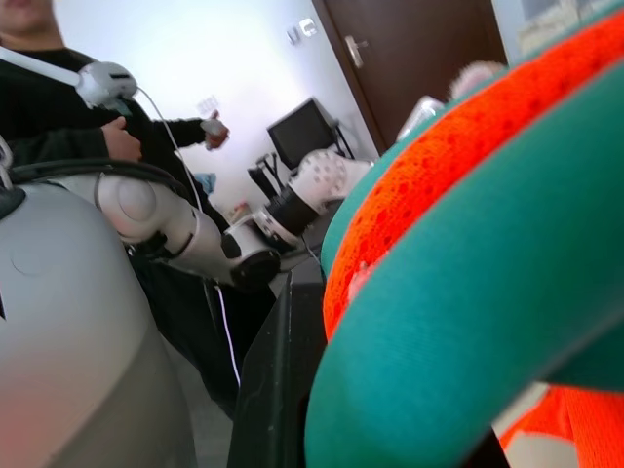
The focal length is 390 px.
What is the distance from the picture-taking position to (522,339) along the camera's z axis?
4.5cm

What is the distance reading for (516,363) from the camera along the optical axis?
46 mm

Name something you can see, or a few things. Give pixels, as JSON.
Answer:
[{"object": "person", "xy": [59, 89]}]

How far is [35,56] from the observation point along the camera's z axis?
2.935 feet

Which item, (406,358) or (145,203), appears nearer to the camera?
(406,358)

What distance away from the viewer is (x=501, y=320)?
0.04 meters

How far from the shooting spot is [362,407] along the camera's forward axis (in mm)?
50

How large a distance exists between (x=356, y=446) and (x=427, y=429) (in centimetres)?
1.0

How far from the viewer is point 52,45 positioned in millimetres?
922

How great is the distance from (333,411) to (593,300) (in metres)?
0.04

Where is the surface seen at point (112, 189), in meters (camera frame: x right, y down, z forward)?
(-0.182, -0.041, 0.358)

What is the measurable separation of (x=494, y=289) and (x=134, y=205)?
37.5 cm

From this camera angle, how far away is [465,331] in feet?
0.15

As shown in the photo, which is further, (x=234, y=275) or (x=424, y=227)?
(x=234, y=275)

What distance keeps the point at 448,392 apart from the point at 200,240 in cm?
41.9

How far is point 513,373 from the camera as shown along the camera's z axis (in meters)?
0.05

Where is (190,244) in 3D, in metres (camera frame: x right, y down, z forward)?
(-0.130, 0.012, 0.430)

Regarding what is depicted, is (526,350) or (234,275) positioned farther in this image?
(234,275)
